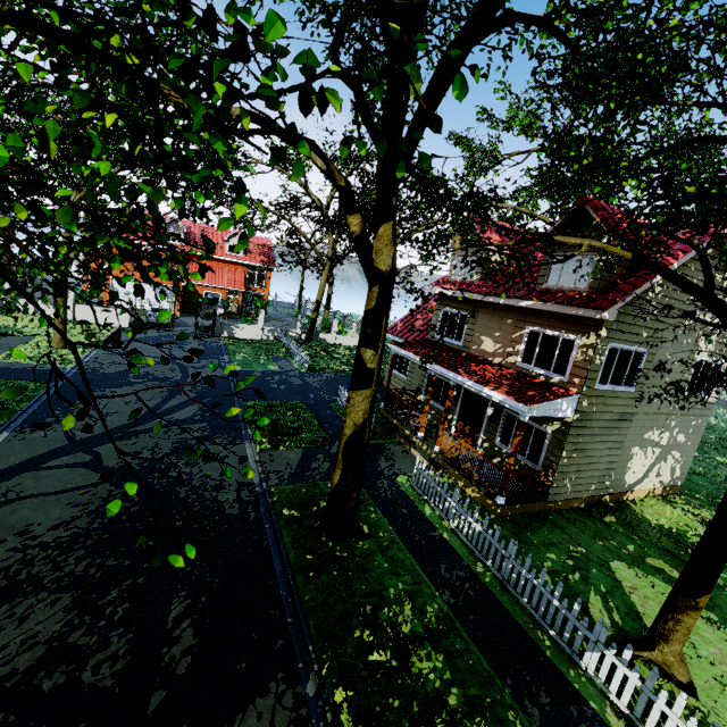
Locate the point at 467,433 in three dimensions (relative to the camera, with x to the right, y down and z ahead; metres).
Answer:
(4.22, 2.84, 14.77)

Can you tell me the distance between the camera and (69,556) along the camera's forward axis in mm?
6984

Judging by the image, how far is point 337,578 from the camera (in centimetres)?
759

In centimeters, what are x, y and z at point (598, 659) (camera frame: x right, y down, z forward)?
(403, 508, 625)

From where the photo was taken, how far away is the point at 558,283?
37.8 feet

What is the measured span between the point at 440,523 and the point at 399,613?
3.35m

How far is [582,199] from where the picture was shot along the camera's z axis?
10625 mm

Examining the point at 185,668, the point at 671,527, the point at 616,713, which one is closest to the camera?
the point at 185,668

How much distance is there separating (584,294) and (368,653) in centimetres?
1047

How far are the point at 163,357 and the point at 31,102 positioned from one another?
222 centimetres

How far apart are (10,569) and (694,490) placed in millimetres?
22218

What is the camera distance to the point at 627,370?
36.9 feet

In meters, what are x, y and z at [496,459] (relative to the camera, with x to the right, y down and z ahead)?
(4.85, 3.49, 13.20)

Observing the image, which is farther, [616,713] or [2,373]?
[2,373]

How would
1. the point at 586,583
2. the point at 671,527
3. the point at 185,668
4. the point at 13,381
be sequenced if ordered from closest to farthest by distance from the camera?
the point at 185,668
the point at 586,583
the point at 671,527
the point at 13,381

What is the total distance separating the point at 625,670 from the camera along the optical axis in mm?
5832

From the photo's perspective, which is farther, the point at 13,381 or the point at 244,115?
the point at 13,381

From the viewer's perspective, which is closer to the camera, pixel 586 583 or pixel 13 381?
pixel 586 583

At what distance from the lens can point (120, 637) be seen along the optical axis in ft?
18.7

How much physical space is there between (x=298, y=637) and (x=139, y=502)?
16.9ft

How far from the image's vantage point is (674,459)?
45.5 feet

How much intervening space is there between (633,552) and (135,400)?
692 inches

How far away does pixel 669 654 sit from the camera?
6.50 metres
